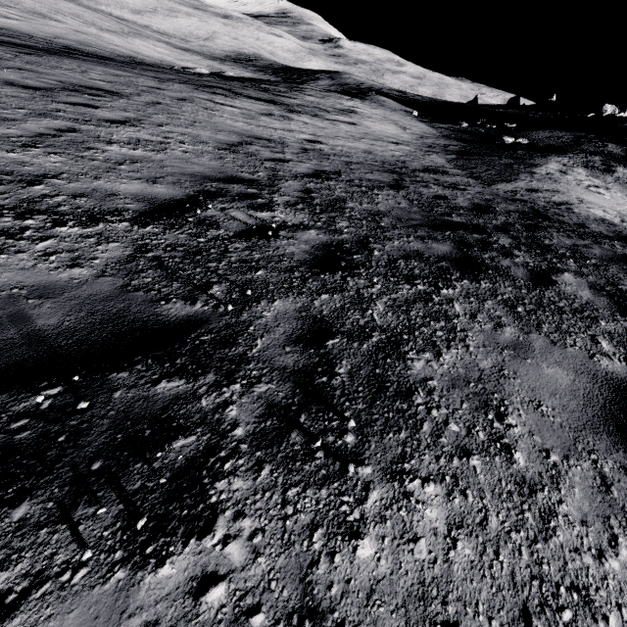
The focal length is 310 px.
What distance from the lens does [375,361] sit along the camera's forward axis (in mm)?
2469

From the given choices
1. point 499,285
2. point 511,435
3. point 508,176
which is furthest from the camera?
point 508,176

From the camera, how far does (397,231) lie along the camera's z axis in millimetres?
5152

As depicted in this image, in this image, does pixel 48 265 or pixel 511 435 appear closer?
pixel 511 435

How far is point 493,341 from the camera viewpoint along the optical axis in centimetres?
303

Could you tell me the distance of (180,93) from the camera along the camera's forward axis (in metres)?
10.1

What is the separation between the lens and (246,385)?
2.06m

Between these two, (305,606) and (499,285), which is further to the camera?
(499,285)

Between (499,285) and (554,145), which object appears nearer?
(499,285)

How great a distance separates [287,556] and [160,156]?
243 inches

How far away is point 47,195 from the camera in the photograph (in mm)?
3537

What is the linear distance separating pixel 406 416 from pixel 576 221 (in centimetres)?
1008

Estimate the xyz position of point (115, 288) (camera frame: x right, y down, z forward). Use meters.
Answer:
(-1.67, -0.21, 2.63)

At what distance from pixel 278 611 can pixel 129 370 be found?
4.96 ft

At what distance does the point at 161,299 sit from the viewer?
2.62 meters

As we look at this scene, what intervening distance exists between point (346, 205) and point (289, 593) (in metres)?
5.53

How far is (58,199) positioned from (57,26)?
5589cm

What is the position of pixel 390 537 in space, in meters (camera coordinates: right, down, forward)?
(0.37, 1.07, 1.50)

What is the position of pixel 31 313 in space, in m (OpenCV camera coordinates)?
(-2.01, 0.00, 2.24)

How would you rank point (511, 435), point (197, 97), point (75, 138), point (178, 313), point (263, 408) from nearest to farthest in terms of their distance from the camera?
point (263, 408), point (511, 435), point (178, 313), point (75, 138), point (197, 97)

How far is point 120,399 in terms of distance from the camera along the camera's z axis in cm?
182

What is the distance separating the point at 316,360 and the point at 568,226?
899cm

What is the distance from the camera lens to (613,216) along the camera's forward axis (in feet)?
38.9
